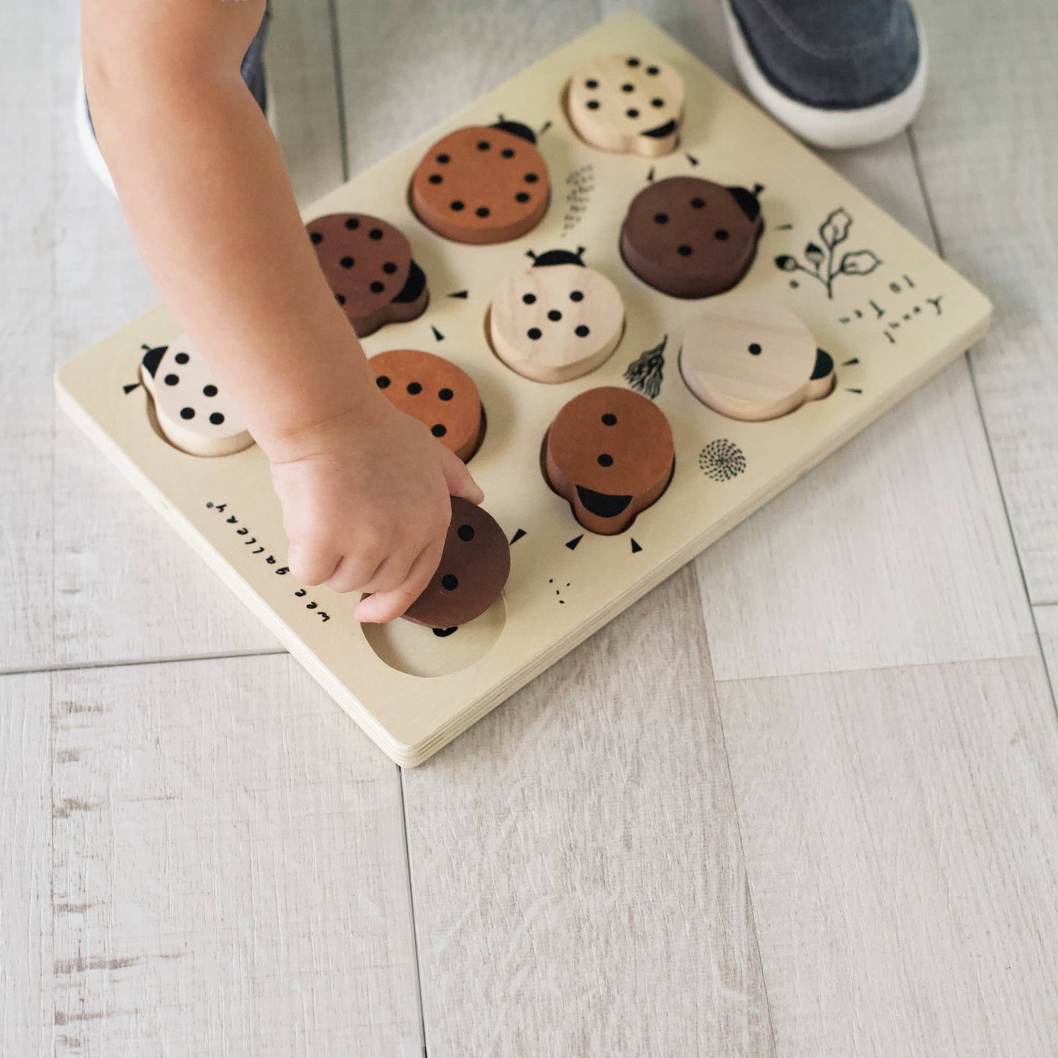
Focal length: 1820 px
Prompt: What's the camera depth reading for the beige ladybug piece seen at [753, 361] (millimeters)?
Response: The estimated depth of the beige ladybug piece seen at [753, 361] from the camera is 653 millimeters.

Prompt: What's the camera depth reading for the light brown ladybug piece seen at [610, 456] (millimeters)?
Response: The estimated depth of the light brown ladybug piece seen at [610, 456] from the camera is 631 millimeters.

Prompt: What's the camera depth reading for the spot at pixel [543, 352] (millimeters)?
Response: The estimated depth of the spot at pixel [543, 352] from the camera is 652 millimeters.

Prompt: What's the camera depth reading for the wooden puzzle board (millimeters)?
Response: The estimated depth of the wooden puzzle board from the camera is 630 millimeters.

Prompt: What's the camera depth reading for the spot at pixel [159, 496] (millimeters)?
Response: The estimated depth of the spot at pixel [159, 496] from the camera is 634 millimeters.

